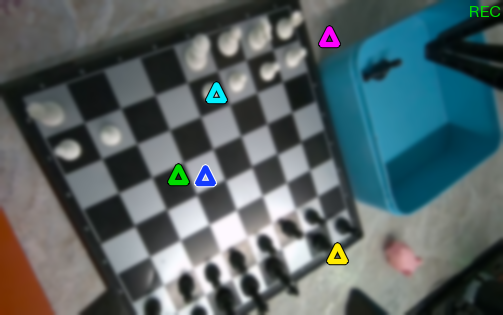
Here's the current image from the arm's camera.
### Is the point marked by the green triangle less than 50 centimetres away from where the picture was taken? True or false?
True

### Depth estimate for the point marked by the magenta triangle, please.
About 28.9 centimetres

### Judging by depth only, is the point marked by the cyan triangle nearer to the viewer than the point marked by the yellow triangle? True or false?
True

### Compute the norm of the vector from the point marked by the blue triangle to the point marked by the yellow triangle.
About 16.0 centimetres

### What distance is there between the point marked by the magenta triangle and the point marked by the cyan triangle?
About 16.6 centimetres

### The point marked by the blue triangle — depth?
About 23.0 centimetres

